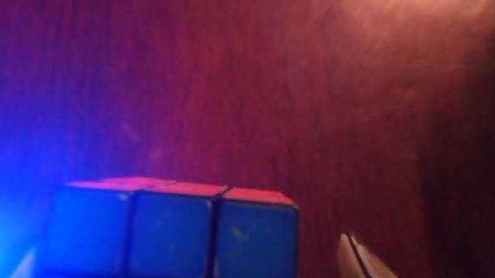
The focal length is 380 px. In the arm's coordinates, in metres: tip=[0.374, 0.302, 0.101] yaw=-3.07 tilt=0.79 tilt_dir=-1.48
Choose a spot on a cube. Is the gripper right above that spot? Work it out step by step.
Cube: at (255, 238)
Going straight down, the gripper lands at: (194, 238)
Error right in the image ≈ 0.014 m
Error up in the image ≈ 0.002 m
Image right, in the arm's axes = (cos(yaw), sin(yaw)) = (cos(-3.07), sin(-3.07)) = (-0.997, -0.072)
Image up, in the arm's axes = (-sin(yaw), cos(yaw)) = (0.072, -0.997)
Move = error right × image right + error up × image up = 0.014 × (-0.997, -0.072) + 0.002 × (0.072, -0.997) = (-0.014, -0.003) m
Target = tip + move = (0.374, 0.302) + (-0.014, -0.003) = (0.360, 0.299) m
Distance to move = √((-0.014)² + (-0.003)²) = 0.014 m
Lined up (within 0.02 m)? 0.014 < 0.02, so yes
